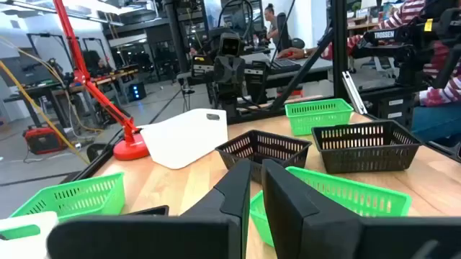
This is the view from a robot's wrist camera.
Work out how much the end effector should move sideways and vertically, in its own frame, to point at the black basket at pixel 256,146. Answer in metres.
right 0.043 m and down 0.157 m
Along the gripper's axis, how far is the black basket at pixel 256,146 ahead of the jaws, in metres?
roughly 0.390 m
